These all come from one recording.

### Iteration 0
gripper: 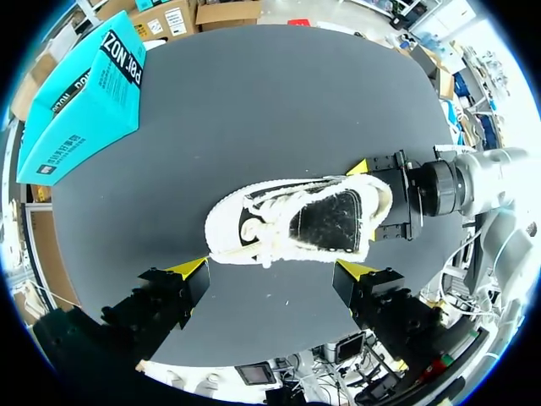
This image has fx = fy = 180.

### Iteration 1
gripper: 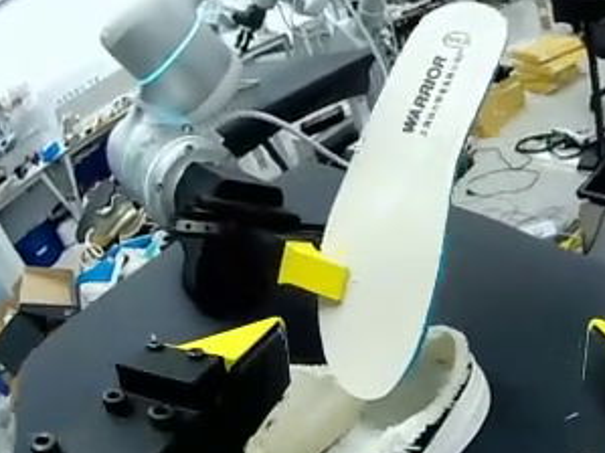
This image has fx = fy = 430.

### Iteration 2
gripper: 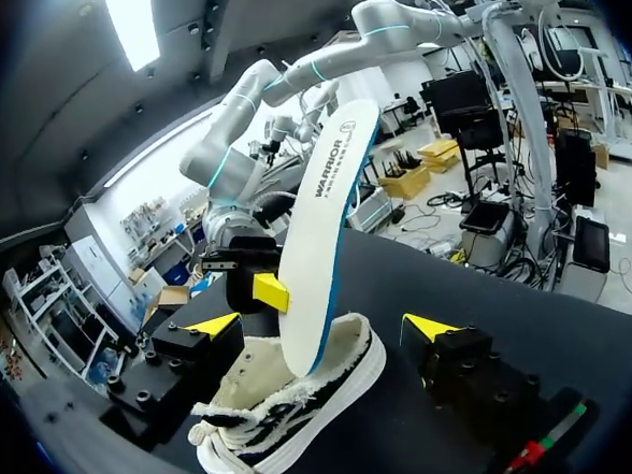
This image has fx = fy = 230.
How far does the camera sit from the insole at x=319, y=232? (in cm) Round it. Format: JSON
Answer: {"value_cm": 16}
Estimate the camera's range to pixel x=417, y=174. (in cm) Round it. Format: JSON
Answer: {"value_cm": 213}
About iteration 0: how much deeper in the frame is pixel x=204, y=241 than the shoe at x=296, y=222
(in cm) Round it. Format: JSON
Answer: {"value_cm": 6}
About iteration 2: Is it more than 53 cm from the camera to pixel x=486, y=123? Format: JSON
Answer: {"value": true}
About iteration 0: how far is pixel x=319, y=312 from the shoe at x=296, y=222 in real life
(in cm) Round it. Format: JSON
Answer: {"value_cm": 21}
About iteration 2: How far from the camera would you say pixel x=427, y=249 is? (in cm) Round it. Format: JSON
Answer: {"value_cm": 140}
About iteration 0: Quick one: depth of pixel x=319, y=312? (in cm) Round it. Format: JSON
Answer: {"value_cm": 26}
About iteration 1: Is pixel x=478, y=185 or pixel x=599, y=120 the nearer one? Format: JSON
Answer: {"value": "pixel x=599, y=120"}
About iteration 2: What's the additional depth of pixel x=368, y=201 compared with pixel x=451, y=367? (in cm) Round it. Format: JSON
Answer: {"value_cm": 177}
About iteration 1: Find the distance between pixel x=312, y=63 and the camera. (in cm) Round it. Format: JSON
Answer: {"value_cm": 166}
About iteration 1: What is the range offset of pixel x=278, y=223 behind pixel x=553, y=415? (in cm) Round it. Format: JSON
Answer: {"value_cm": 8}
